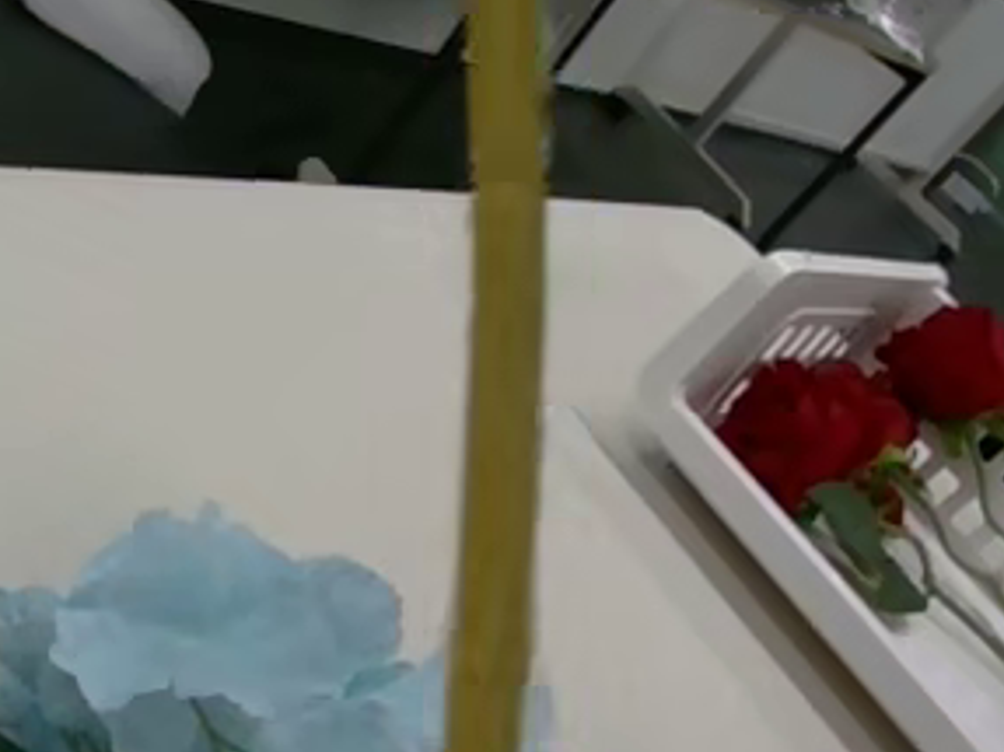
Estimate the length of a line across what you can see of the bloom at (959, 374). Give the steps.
True size ≈ 7.0 cm
Opposite edges: (930, 315), (982, 418)
Size in pixels = √((982 − 930)² + (418 − 315)²) = 115 px
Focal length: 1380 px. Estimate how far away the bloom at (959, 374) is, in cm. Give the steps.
Depth = focal length × true size ÷ size in pixels = 1380 × 7.0 ÷ 115 = 84.0 cm
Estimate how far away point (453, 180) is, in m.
3.15
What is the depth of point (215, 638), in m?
0.31
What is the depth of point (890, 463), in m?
0.78
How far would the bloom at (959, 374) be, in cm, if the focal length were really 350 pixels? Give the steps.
Depth = focal length × true size ÷ size in pixels = 350 × 7.0 ÷ 115 = 21.3 cm
